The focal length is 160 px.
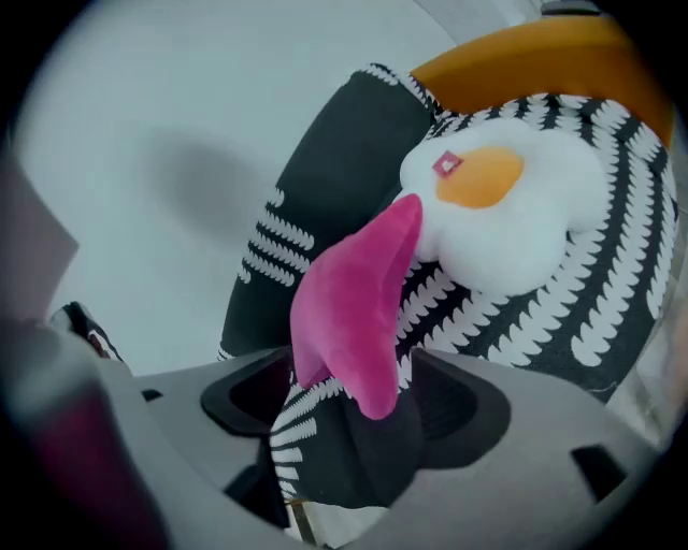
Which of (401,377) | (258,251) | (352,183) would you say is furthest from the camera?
(258,251)

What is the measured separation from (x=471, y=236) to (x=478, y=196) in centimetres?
6.0

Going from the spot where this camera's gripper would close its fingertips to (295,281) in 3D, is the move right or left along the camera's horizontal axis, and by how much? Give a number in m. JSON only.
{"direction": "left", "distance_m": 0.147}

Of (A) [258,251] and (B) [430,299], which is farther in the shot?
(A) [258,251]

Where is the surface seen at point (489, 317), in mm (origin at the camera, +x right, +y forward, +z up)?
(172, 154, -58)

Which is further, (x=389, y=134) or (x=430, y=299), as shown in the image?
(x=389, y=134)

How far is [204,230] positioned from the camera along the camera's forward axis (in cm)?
41.4

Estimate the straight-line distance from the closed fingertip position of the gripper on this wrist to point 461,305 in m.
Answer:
0.18

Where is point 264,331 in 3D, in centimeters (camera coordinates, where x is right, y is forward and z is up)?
(-30.3, 55.1, -23.3)

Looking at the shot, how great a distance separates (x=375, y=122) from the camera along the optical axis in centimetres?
33.6

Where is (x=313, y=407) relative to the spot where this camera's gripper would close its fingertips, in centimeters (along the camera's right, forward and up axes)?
(-7.9, 24.2, -31.3)

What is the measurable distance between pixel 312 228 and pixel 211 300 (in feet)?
1.66

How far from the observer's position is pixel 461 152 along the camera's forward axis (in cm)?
18.3

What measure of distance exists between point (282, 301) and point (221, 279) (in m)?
0.25

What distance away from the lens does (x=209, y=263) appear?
46.4 centimetres

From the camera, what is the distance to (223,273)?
1.621ft

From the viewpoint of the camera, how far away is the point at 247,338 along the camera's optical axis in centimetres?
56.8

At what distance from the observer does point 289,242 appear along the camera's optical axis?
0.44 m

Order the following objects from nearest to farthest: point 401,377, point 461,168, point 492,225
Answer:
point 492,225 < point 461,168 < point 401,377

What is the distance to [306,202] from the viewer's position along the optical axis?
40.3cm

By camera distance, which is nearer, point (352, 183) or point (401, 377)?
point (401, 377)

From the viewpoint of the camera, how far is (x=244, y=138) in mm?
335

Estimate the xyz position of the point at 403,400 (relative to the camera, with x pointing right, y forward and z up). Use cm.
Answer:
(8.6, 19.7, -19.6)

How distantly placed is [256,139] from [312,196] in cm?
24.3

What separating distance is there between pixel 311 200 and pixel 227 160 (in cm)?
28.2

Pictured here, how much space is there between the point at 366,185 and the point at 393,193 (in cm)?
7.6

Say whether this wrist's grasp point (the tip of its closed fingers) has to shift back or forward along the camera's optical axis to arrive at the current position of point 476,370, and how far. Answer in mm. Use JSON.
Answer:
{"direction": "back", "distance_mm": 58}
